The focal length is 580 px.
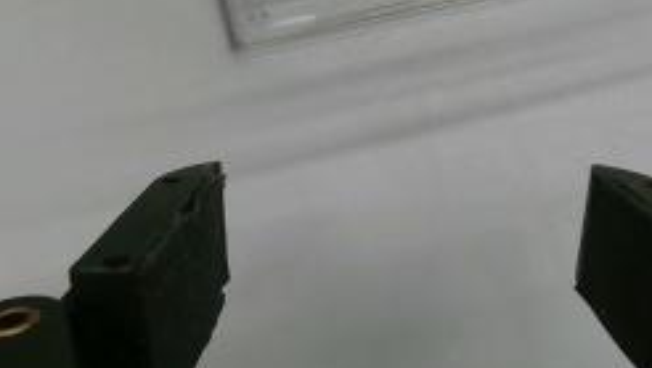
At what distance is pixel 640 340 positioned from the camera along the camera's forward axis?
83 mm

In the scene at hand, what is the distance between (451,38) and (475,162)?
0.173 ft

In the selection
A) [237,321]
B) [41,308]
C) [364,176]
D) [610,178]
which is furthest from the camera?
[364,176]

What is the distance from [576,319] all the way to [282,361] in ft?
0.242

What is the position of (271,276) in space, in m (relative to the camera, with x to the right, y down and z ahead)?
(-0.014, 0.024, 0.152)

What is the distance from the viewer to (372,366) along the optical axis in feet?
0.453

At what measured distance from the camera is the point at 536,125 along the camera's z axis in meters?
0.176

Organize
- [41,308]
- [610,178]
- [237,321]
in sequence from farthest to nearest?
[237,321] > [610,178] > [41,308]

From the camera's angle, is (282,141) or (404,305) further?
(282,141)

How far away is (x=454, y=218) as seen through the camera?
16.0cm

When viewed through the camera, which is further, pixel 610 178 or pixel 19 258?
pixel 19 258

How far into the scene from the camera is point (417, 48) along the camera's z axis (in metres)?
0.195

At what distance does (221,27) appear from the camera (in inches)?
8.00

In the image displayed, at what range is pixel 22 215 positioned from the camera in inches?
6.45

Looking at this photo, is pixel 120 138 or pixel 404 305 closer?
pixel 404 305

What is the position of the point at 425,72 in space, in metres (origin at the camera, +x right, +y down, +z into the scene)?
(0.033, -0.037, 0.189)

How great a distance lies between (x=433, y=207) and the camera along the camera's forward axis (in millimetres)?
162

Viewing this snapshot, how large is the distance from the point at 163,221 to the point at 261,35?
133 mm

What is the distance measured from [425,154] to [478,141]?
0.68 inches

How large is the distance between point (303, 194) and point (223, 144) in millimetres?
31

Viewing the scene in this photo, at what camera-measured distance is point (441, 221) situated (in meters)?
0.159

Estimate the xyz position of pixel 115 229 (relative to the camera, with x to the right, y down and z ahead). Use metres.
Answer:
(-0.028, 0.006, 0.078)

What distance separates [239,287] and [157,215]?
0.073 m
